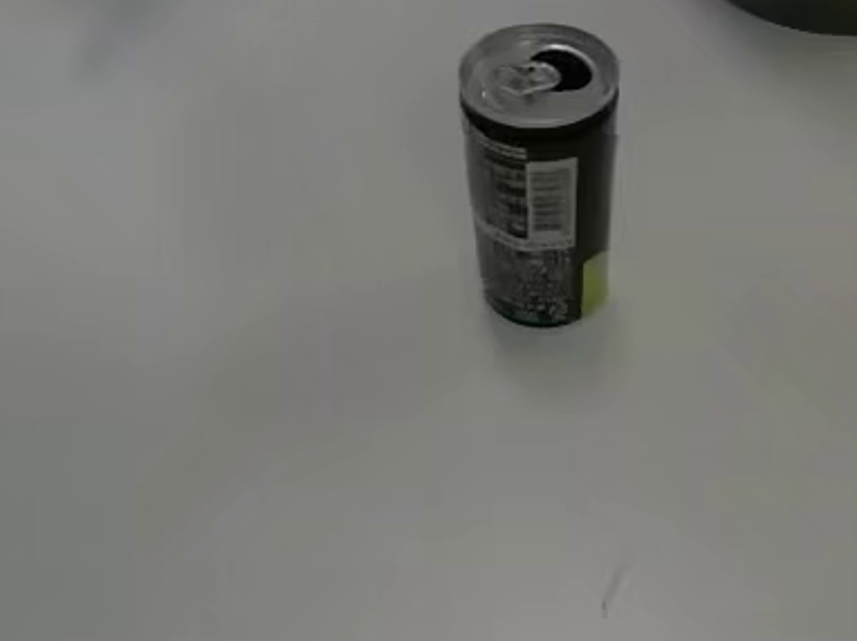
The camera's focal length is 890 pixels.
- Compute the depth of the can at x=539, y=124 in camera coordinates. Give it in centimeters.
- 26.9cm.
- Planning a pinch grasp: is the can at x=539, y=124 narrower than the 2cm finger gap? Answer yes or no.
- No.
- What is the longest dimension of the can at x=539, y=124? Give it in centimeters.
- 10.8cm.
